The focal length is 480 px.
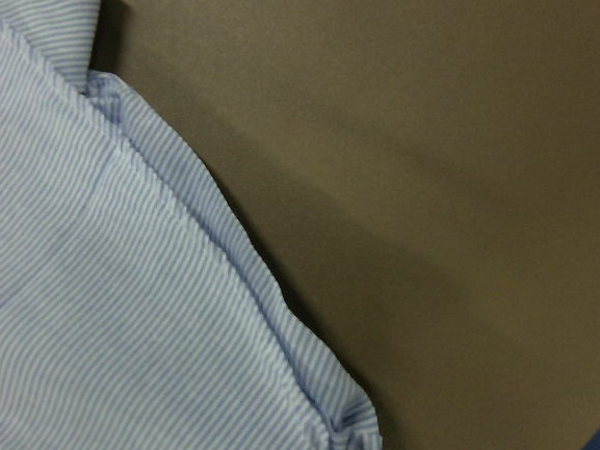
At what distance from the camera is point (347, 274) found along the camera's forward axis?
0.573ft

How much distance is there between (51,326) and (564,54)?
8.20 inches

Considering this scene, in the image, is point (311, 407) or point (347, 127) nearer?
point (311, 407)

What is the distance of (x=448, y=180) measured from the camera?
0.556 feet

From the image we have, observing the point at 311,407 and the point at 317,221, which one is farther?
the point at 317,221

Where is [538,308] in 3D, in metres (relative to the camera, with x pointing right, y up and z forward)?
(0.080, -0.028, 0.164)

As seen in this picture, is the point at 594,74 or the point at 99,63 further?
the point at 99,63

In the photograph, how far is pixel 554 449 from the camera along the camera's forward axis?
0.531ft

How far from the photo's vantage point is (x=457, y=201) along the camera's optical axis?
169mm

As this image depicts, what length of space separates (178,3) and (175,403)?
0.494 feet

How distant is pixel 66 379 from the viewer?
177mm

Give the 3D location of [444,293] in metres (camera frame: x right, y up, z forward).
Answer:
(0.050, -0.024, 0.169)

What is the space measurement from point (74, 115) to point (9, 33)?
44mm

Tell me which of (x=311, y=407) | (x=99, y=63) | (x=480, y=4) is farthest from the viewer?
(x=99, y=63)

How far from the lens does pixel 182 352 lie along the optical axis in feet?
0.552

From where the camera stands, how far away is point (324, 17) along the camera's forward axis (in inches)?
7.01

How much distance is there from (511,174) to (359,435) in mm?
100

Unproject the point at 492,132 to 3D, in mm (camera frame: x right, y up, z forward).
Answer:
(66, 32, 167)

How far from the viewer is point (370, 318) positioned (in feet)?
0.567

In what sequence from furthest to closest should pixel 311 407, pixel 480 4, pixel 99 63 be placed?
1. pixel 99 63
2. pixel 480 4
3. pixel 311 407

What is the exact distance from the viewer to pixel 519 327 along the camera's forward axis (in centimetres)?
16.5

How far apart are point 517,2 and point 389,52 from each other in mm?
46

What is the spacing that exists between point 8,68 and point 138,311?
11.1 cm
